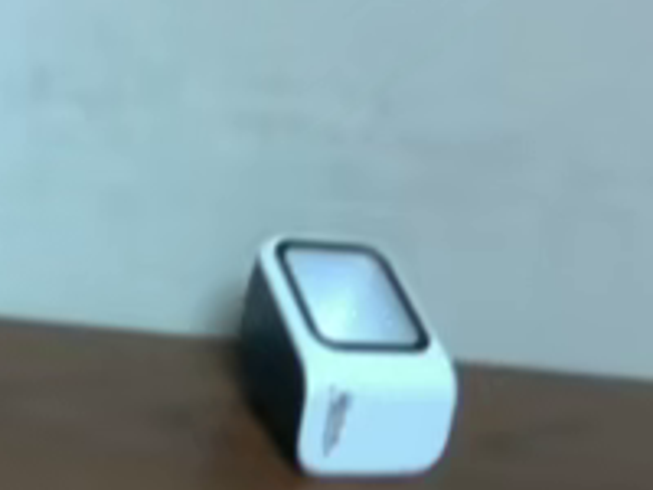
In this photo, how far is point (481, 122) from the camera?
0.664 m

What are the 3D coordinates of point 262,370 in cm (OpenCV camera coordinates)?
(-3.6, 6.8, 57.8)

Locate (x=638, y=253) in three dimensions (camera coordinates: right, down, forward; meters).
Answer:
(0.192, 0.007, 0.736)

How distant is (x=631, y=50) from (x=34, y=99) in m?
0.350

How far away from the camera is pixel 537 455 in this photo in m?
0.641

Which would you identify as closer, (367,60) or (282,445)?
(282,445)

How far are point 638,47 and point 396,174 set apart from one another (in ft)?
0.513

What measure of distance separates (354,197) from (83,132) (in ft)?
0.554

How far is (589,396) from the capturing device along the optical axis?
73.7 centimetres

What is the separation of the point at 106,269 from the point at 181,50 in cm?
13.5

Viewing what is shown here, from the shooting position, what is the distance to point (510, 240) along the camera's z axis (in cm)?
70.1

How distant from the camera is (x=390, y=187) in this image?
2.169ft

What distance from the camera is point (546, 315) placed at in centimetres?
73.2

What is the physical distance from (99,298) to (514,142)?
0.264 metres

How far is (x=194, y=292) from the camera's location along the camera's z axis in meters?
0.644

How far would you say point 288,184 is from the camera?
639 mm

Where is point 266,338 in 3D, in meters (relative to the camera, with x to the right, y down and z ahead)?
(-0.034, 0.050, 0.577)

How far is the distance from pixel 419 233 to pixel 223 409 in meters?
0.174

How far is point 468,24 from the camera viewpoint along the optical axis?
63.8cm
